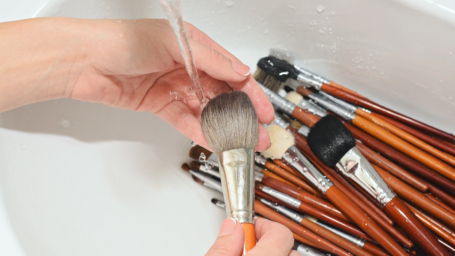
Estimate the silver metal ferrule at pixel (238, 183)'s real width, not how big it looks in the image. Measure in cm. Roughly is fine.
2

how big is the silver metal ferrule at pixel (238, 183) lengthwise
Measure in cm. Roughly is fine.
5

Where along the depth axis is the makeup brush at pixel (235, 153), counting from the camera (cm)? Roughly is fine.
36

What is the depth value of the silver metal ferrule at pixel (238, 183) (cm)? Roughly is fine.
36

